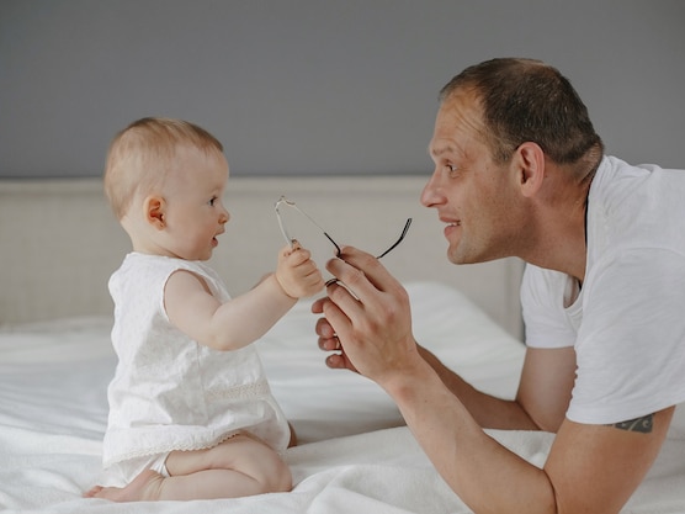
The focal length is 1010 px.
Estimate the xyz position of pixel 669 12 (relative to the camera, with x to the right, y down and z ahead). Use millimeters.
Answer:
(1056, -788, 3239)

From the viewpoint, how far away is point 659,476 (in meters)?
1.59

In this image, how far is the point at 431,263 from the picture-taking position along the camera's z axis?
326 cm

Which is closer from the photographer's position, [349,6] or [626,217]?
[626,217]

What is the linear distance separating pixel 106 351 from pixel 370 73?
132 cm

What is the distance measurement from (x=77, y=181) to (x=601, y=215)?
212 centimetres

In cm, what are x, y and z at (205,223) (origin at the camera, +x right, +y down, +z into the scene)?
(-21, -5, 158)

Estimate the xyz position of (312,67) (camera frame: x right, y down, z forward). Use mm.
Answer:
(-99, -625, 3324)

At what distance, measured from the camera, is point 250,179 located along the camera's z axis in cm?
324

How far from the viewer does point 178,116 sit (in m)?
3.31

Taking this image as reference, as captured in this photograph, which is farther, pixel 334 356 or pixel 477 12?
pixel 477 12

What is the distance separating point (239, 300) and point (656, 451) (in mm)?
604

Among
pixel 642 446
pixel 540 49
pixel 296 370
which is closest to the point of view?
pixel 642 446

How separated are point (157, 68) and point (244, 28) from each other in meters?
0.31

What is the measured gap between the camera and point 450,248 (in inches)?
65.1

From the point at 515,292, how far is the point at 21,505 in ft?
6.88

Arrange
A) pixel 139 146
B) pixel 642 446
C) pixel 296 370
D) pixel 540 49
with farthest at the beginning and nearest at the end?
pixel 540 49
pixel 296 370
pixel 139 146
pixel 642 446

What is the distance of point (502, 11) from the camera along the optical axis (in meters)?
3.29

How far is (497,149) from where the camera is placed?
1.57m

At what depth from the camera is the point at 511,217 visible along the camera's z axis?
5.25ft

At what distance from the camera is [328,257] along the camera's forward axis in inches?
127

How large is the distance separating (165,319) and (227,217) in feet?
0.63

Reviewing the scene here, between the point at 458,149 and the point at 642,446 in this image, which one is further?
the point at 458,149
